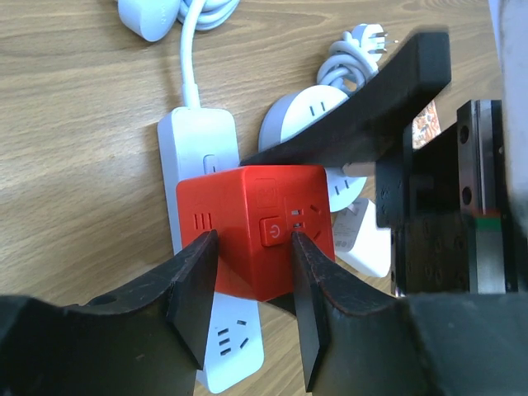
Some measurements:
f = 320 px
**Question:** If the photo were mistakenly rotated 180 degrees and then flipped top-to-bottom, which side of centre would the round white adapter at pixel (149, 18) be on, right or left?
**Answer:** right

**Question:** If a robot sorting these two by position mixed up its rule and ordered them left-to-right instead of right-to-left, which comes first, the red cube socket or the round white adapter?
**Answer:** the round white adapter

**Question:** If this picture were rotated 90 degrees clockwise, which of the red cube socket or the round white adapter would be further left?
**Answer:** the red cube socket

